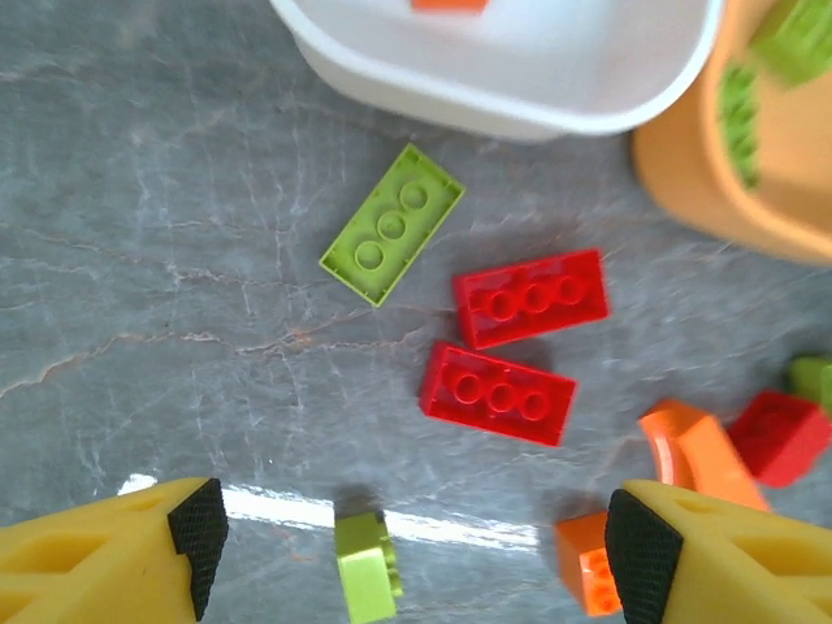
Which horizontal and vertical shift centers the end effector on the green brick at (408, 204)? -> 0.4 cm to the left, then 1.8 cm up.
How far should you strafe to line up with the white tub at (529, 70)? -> 5.1 cm to the right.
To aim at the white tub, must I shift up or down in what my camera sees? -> Up.
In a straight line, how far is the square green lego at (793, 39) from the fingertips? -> 27.6 cm.
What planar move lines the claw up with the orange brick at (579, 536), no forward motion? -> 7.8 cm to the right, then 12.9 cm down.
